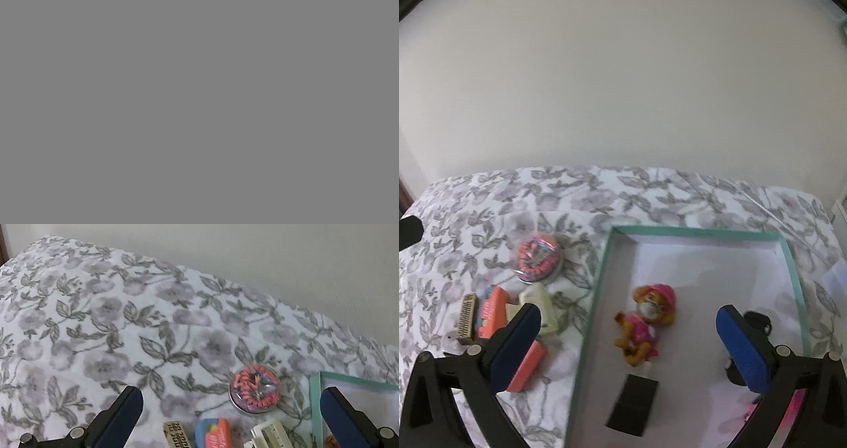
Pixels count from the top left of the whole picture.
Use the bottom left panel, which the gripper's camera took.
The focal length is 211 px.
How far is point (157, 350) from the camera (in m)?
0.306
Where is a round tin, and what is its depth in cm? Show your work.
Position in the image: (254, 392)
Edge pixels: (228, 389), (278, 389)
Span in pixels = 278 − 228 = 50 px
Real span ≈ 6.9 cm
Depth = focal length × real span / span in pixels = 211 × 6.9 / 50 = 29.1 cm
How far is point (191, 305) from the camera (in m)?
0.387
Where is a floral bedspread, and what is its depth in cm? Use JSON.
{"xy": [60, 333], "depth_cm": 27.5}
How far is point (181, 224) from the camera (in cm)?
41.4
